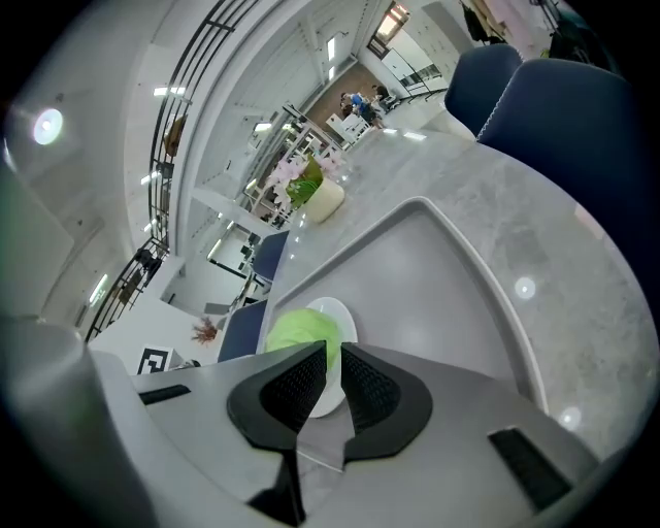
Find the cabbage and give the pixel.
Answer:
(299, 329)

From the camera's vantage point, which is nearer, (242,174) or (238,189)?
(242,174)

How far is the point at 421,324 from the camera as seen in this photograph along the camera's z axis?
12.3cm

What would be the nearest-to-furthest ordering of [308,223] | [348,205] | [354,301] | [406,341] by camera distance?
[406,341]
[354,301]
[348,205]
[308,223]

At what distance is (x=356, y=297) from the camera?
19.8 centimetres

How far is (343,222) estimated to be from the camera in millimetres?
356

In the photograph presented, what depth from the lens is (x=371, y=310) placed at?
0.560 ft

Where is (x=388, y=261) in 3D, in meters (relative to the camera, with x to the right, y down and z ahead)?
(0.071, -0.007, 0.182)

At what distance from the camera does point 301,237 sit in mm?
574

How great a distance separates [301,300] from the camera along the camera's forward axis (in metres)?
0.31

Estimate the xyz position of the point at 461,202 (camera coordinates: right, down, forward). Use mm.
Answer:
(151, -75, 140)

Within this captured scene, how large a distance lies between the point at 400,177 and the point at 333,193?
202 mm

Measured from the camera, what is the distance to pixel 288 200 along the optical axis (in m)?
0.38

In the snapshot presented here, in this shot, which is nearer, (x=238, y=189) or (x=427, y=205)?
(x=427, y=205)

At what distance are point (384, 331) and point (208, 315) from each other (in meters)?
1.51

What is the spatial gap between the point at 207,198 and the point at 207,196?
0.04m

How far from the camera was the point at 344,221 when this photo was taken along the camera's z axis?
355 mm

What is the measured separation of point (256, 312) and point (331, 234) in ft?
1.56
